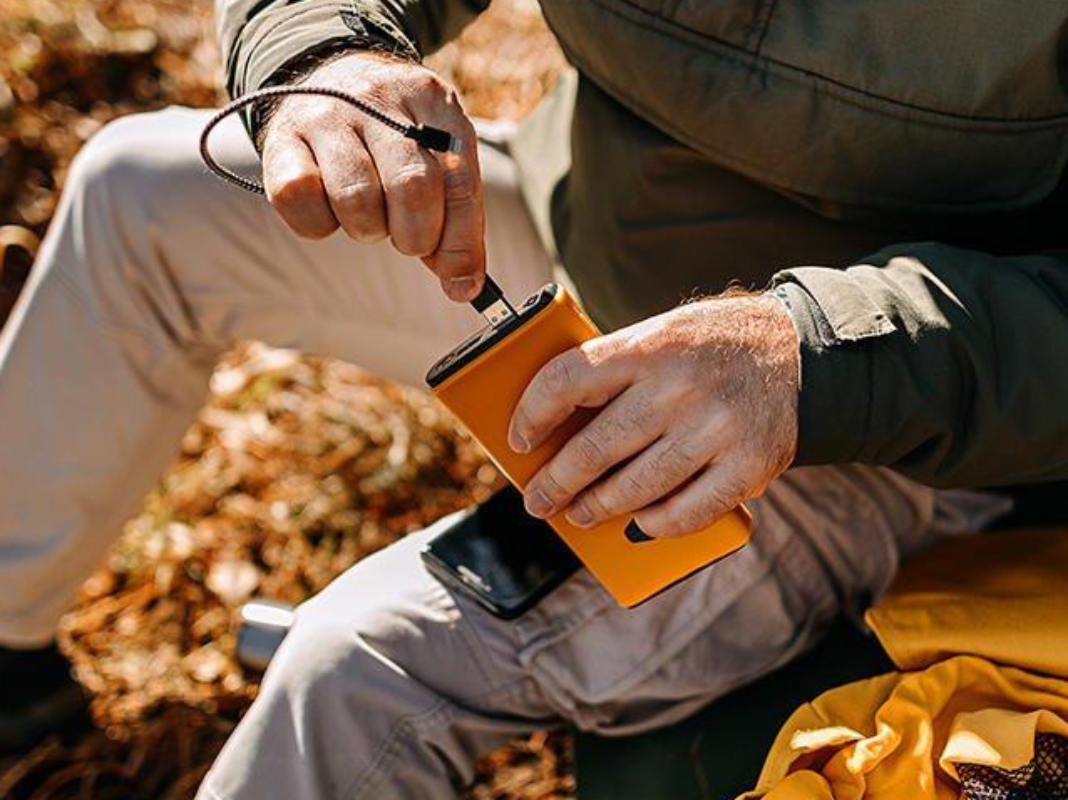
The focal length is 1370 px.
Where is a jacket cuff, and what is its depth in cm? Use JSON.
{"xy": [837, 364], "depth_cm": 64.8}
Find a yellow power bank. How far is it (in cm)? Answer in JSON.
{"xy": [487, 422], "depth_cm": 66.2}
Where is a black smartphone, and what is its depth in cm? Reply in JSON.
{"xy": [503, 556], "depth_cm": 78.7}
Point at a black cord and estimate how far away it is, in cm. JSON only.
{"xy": [410, 131], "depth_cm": 66.8}
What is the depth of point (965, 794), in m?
0.69
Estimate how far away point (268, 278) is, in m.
0.92
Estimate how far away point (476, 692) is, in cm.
78.0
